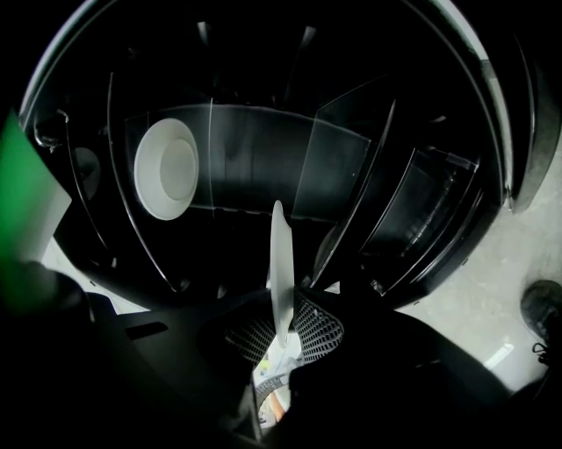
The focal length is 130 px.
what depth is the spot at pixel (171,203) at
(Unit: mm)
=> 164
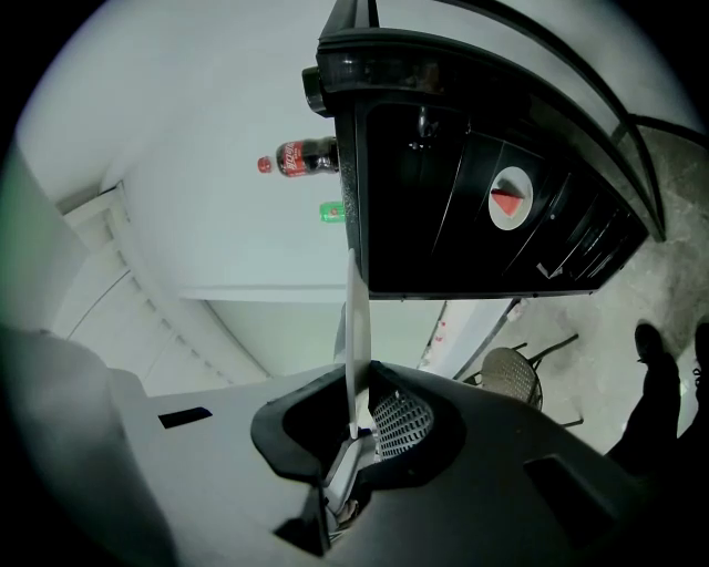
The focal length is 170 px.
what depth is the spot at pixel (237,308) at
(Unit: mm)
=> 1236
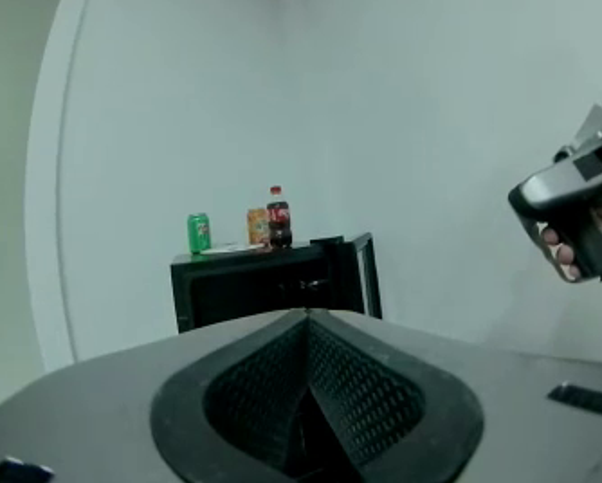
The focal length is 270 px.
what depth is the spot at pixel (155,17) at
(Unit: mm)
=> 745
